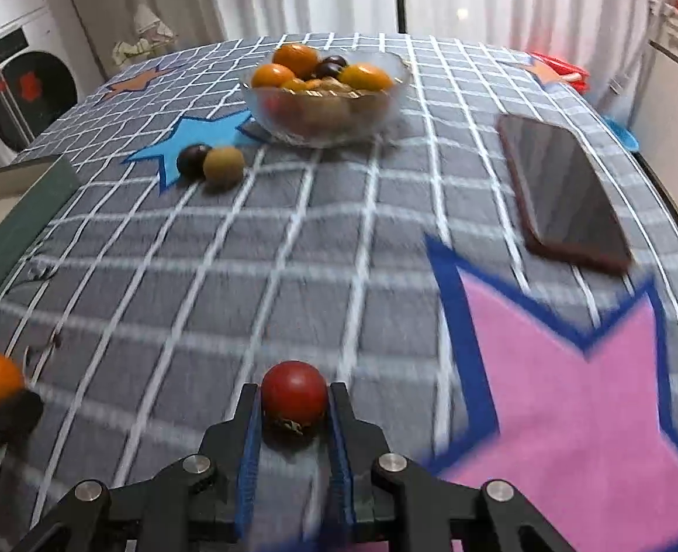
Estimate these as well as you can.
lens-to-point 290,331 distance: 148 mm
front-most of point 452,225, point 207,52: point 452,225
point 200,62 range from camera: 453 mm
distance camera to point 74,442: 112 mm
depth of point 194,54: 497 mm
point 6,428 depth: 92 mm
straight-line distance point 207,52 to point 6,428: 595 mm
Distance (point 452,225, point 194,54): 559 mm
